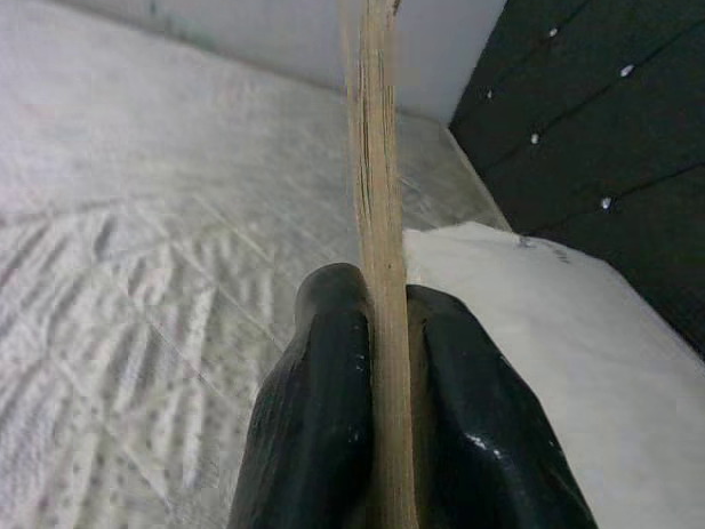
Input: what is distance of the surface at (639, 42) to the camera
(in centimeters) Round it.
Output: 77
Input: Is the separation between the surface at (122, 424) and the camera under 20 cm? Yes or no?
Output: no
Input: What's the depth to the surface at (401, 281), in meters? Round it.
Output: 0.08
